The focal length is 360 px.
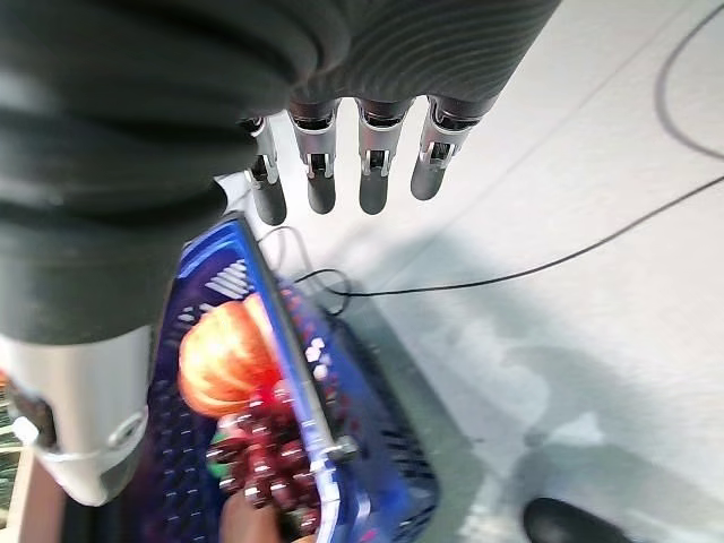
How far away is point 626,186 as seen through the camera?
1.993ft

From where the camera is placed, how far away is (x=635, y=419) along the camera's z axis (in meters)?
0.480

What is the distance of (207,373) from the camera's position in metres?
0.506

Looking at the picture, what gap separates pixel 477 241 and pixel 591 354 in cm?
28.1

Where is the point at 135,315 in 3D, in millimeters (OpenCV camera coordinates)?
(-35, 4, 61)

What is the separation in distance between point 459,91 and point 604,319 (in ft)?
1.915

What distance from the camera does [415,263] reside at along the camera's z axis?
77.9cm

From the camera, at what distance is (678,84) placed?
0.629 meters

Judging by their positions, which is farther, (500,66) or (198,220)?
(500,66)

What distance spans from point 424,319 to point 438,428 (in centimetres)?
20.1

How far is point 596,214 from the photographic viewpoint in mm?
613

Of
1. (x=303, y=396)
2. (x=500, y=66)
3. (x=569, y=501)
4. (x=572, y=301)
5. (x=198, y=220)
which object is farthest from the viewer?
(x=572, y=301)

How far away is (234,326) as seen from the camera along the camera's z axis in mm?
502

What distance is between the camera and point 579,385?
1.734 feet

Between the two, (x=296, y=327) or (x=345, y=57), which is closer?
(x=345, y=57)

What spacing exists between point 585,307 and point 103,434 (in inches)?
25.72

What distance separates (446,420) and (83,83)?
0.651 m

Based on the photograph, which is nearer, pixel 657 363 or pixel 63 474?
pixel 63 474

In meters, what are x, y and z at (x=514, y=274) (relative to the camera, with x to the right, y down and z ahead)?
(0.307, -0.030, 0.648)

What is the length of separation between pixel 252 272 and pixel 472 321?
1.426 feet

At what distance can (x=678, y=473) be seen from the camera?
0.437 meters

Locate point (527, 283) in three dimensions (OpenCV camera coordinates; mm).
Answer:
(320, -14, 627)

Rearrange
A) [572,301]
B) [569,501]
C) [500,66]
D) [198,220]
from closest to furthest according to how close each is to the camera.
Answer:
[198,220] → [500,66] → [569,501] → [572,301]
